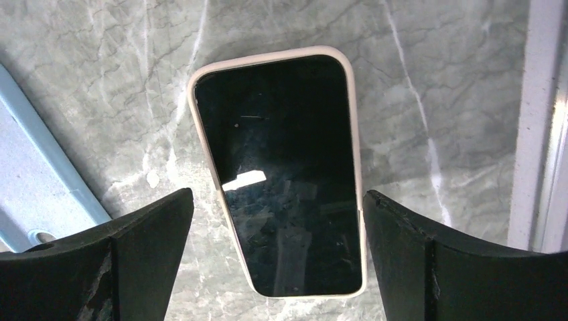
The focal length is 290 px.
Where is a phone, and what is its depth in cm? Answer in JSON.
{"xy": [272, 106], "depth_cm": 13.3}
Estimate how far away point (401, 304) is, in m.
0.099
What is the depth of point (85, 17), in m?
0.132
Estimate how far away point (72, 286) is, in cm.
6.7
